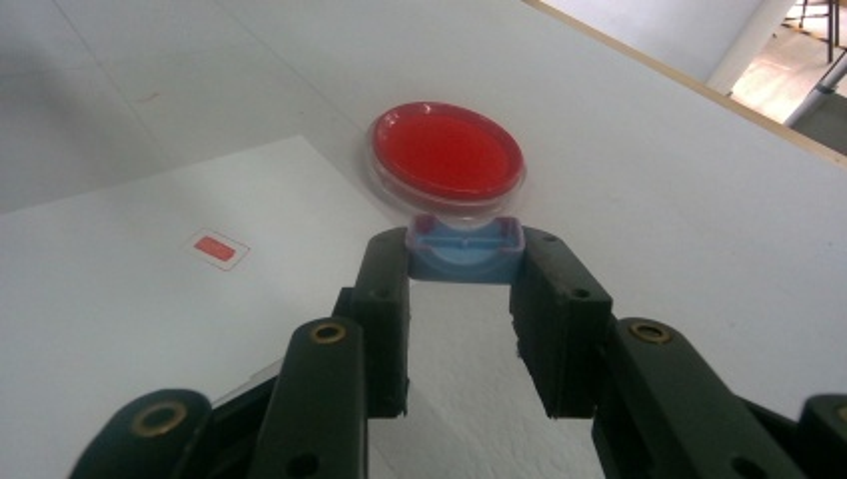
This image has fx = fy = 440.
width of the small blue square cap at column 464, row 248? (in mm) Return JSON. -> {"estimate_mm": 10}
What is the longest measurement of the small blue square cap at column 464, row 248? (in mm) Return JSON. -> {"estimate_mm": 22}
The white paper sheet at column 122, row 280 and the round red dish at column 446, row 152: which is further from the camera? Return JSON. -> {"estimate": "round red dish"}
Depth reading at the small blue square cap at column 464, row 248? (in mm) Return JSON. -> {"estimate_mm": 83}
